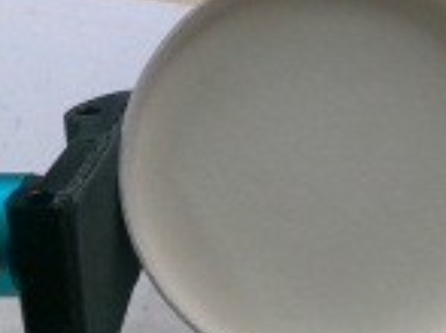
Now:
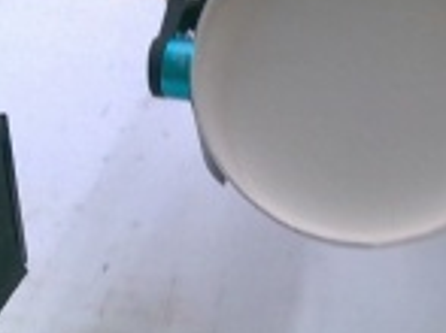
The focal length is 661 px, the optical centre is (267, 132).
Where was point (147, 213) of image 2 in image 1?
hidden
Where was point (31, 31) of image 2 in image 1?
[67, 40]
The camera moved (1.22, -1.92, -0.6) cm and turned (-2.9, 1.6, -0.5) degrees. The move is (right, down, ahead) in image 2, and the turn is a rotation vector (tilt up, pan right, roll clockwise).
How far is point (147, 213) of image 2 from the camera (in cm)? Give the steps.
Match in image 1: hidden, so can't triangulate
Depth by eye ≈ 34.8 cm
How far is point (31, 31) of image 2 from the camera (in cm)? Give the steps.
Match in image 1: (67, 40)
Lens distortion: small
With the camera's turn undone = (67, 40) rotated by (2.9, -1.6, 0.5) degrees = (46, 3)
Disparity in y = 3 − 31 = -28 px
Pixels from centre = 3 − 132 = -129 px
Depth = (focal length × move down − pixels from centre × move ahead) / disparity = (661 × (-1.92) − (-129) × (-0.6)) / (-28) = (-1269.12 − 77.4) / (-28) = -1346.52 / (-28) = 48.1 cm
